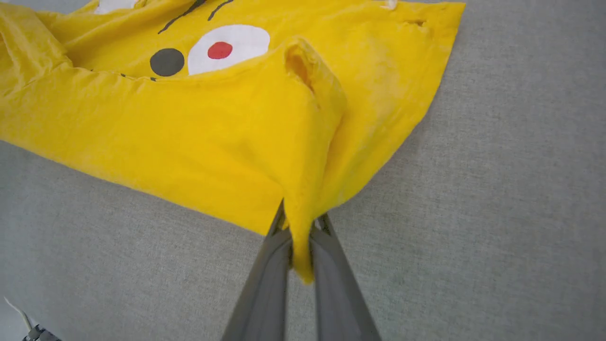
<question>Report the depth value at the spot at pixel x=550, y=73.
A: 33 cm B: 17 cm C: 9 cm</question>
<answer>B</answer>
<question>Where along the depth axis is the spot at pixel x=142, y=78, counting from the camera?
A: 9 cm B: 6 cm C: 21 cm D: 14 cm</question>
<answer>C</answer>
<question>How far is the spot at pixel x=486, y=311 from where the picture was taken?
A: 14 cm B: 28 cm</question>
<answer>A</answer>
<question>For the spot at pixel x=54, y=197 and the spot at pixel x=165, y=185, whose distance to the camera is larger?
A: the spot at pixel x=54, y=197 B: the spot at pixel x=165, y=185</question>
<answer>A</answer>
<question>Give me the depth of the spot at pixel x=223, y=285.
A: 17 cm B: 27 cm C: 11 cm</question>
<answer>A</answer>
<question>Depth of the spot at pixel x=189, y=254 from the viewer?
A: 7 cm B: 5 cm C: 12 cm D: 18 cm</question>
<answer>D</answer>
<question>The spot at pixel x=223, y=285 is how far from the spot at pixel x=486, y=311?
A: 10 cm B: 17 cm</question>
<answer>B</answer>
